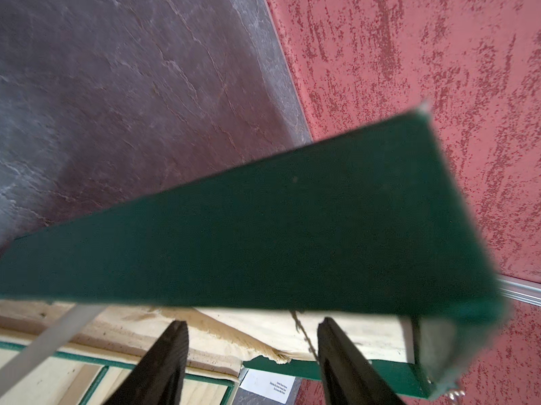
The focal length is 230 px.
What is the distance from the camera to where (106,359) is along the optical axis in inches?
5.13

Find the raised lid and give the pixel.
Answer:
(246, 238)

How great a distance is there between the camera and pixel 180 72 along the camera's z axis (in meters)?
0.206

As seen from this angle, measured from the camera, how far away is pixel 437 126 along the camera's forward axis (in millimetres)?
354

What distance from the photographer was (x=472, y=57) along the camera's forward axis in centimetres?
27.5

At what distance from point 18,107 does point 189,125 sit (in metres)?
0.121

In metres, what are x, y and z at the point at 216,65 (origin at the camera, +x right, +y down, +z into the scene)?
(-0.058, -0.136, 0.238)

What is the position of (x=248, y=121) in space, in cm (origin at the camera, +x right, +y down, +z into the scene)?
(-2.9, -9.6, 28.7)

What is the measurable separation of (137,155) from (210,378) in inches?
7.93

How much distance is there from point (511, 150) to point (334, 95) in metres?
0.245

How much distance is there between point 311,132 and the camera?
0.465 metres

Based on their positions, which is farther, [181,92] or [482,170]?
[482,170]

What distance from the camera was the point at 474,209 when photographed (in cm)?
44.3

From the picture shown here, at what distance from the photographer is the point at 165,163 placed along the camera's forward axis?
0.672 ft

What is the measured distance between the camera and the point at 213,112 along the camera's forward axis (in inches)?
9.55

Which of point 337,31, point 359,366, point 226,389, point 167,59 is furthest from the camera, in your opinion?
point 337,31

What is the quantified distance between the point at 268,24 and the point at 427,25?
0.182 metres

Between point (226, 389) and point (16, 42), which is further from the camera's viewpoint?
point (226, 389)
